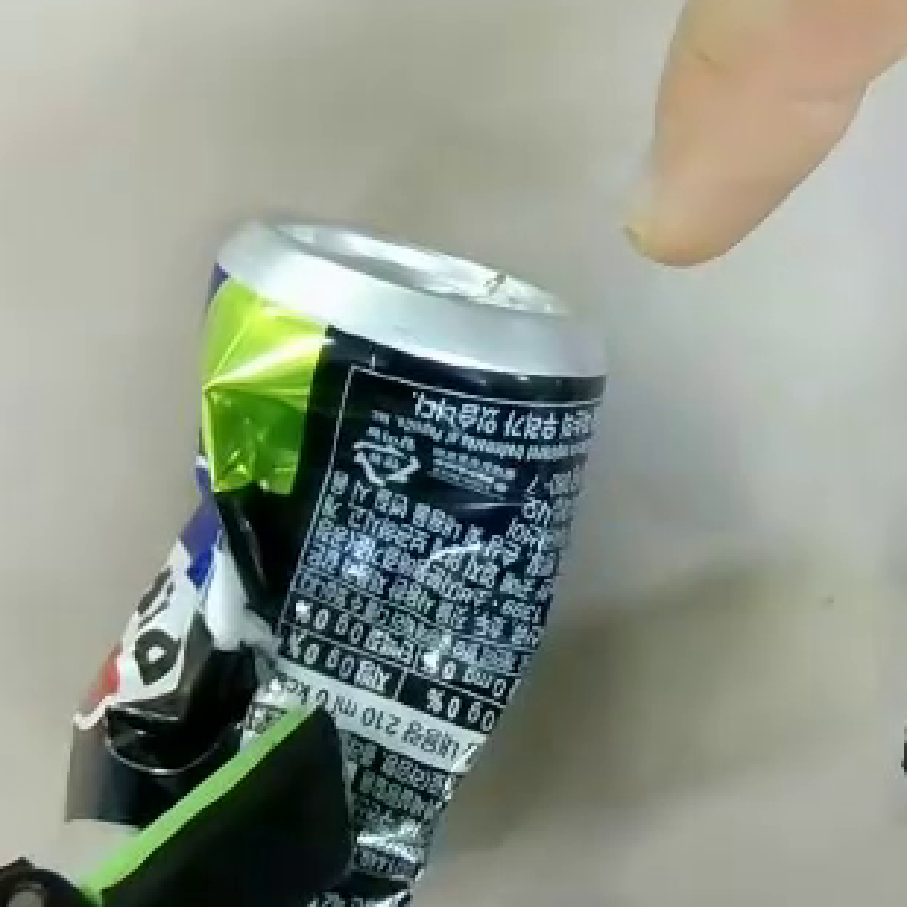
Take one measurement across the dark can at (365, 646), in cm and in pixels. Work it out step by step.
Actual size ≈ 4.9 cm
Opposite edges: (156, 582), (514, 692)
Size in the image = √((514 − 156)² + (692 − 582)²) = 375 px
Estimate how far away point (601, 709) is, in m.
0.175
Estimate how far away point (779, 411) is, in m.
0.168
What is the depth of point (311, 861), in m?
0.119
